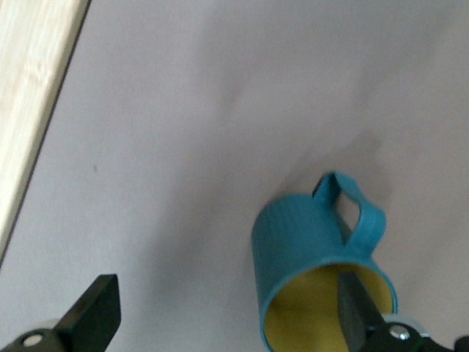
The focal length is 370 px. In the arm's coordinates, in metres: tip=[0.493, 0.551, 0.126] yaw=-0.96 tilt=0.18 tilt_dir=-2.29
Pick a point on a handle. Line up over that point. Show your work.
Handle: pixel (369, 229)
Where the gripper would land: (230, 174)
Gap right in the picture ≈ 0.079 m
Gap up in the picture ≈ -0.005 m
Picture right, in the arm's axes = (cos(yaw), sin(yaw)) = (cos(-0.96), sin(-0.96)) = (0.574, -0.819)
Picture up, in the arm's axes = (-sin(yaw), cos(yaw)) = (0.819, 0.574)
Move = gap right · picture right + gap up · picture up = 0.079 · (0.574, -0.819) + (-0.005) · (0.819, 0.574) = (0.041, -0.068) m
New position = tip + move = (0.493, 0.551) + (0.041, -0.068) = (0.534, 0.483) m
Length of the move = √(0.041² + (-0.068)²) = 0.079 m
Lined up before the move (within 0.02 m)? 0.079 ≥ 0.02, so no
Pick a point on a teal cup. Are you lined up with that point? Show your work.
Teal cup: pixel (303, 243)
Where the gripper would land: (230, 174)
Gap right in the picture ≈ 0.044 m
Gap up in the picture ≈ -0.020 m
Picture right, in the arm's axes = (cos(yaw), sin(yaw)) = (cos(-0.96), sin(-0.96)) = (0.574, -0.819)
Picture up, in the arm's axes = (-sin(yaw), cos(yaw)) = (0.819, 0.574)
Move = gap right · picture right + gap up · picture up = 0.044 · (0.574, -0.819) + (-0.020) · (0.819, 0.574) = (0.009, -0.048) m
New position = tip + move = (0.493, 0.551) + (0.009, -0.048) = (0.502, 0.503) m
Length of the move = √(0.009² + (-0.048)²) = 0.049 m
Lined up (within 0.02 m)? 0.049 ≥ 0.02, so no
